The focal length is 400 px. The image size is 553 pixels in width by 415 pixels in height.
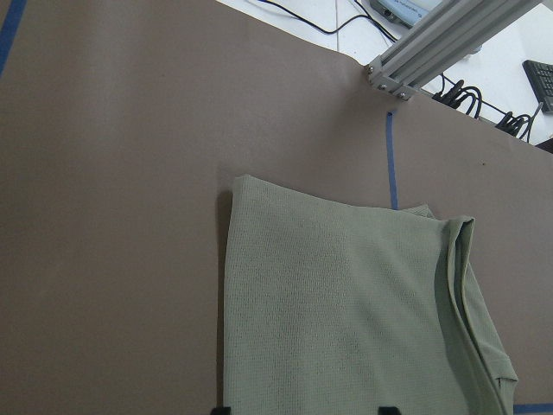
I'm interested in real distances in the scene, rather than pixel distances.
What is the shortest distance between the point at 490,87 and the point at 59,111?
881 mm

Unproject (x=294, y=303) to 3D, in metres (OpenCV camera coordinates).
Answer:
(0.015, 0.083, 0.355)

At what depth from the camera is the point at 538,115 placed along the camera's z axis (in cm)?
95.5

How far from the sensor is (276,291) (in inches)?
13.77

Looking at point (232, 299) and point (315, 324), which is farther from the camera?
point (315, 324)

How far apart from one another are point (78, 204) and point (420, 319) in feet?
1.133

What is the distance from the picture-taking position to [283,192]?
38.8 cm

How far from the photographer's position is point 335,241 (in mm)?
402

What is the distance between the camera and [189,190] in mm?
341

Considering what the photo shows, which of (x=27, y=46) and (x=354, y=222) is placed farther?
(x=354, y=222)

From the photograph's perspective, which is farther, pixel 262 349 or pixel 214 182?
pixel 214 182

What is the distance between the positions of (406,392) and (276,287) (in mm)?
167

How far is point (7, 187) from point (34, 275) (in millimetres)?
64

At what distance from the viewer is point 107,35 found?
35.0cm

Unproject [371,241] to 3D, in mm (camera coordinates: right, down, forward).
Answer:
(100, 34, 426)

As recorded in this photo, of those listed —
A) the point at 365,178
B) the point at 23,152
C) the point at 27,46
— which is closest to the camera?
the point at 23,152

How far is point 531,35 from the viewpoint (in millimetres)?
1103

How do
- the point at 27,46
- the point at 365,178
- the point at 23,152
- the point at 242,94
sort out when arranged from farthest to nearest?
the point at 365,178 > the point at 242,94 > the point at 27,46 > the point at 23,152

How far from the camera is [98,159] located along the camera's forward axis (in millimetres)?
312

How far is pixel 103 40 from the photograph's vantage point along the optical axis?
0.346 meters

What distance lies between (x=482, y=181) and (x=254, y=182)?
14.48 inches

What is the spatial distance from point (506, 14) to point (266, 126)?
0.262 meters

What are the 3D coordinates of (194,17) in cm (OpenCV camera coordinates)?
(-8.3, -19.3, 40.4)
